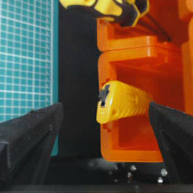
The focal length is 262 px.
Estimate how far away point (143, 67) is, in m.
0.27
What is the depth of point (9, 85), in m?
0.33
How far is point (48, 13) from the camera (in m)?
0.38
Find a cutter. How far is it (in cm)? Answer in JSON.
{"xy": [123, 105], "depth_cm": 23.6}
